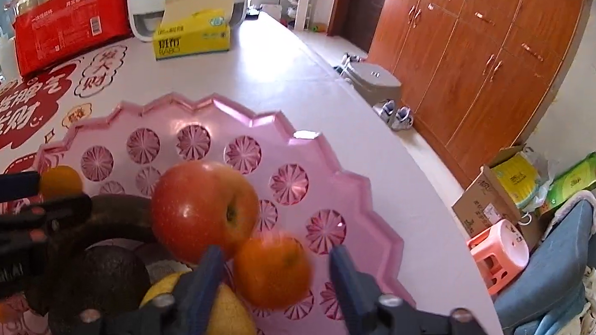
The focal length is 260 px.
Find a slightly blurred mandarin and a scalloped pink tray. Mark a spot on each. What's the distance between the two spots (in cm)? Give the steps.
Slightly blurred mandarin: at (274, 272), depth ≈ 12.7 cm
Scalloped pink tray: at (167, 119), depth ≈ 19.3 cm
Difference across the image ≈ 13.1 cm
Depth difference = 19.3 − 12.7 = 6.6 cm
Distance = √(difference across the image² + depth difference²) = √(13.1² + 6.6²) = 14.7 cm
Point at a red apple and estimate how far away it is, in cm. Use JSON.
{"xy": [202, 209], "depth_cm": 13.6}
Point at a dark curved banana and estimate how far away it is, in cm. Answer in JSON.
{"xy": [117, 209], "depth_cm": 15.2}
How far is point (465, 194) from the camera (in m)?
1.124
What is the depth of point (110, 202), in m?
0.152
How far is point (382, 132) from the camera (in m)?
0.313
